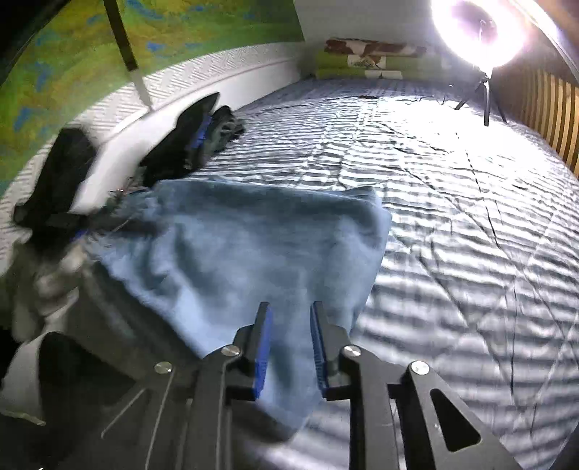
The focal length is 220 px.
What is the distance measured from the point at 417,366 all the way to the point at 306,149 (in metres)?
0.414

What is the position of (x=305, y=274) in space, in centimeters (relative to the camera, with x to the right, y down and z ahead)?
(1.4, 2.5, 19.3)

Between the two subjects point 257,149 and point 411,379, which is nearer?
point 411,379

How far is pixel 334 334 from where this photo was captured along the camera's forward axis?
0.086 metres

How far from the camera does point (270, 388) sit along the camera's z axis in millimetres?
150

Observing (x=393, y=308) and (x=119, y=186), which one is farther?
(x=119, y=186)

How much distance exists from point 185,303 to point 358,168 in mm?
305

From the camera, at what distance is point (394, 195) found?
0.875 feet

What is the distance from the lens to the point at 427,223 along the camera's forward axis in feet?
0.731

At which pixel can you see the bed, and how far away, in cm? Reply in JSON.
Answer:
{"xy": [452, 224], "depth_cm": 21.1}

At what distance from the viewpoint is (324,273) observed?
0.186 m

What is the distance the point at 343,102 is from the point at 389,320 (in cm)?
68.6

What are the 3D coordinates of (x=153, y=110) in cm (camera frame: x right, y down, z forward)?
(-50.5, -50.7, 60.2)

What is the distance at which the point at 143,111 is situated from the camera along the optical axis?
1.890 feet

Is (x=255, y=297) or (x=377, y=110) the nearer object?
(x=255, y=297)

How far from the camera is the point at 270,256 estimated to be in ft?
0.727

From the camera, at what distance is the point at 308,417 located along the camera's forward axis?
13.4 centimetres

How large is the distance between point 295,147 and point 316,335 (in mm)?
413
